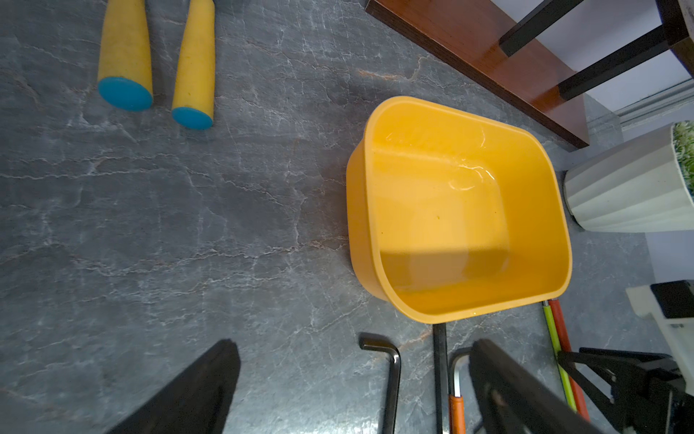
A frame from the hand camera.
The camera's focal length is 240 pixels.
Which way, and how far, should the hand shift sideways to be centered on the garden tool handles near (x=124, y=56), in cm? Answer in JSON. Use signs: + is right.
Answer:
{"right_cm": -13.5}
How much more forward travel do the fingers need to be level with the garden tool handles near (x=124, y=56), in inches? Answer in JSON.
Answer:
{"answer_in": 4.2}
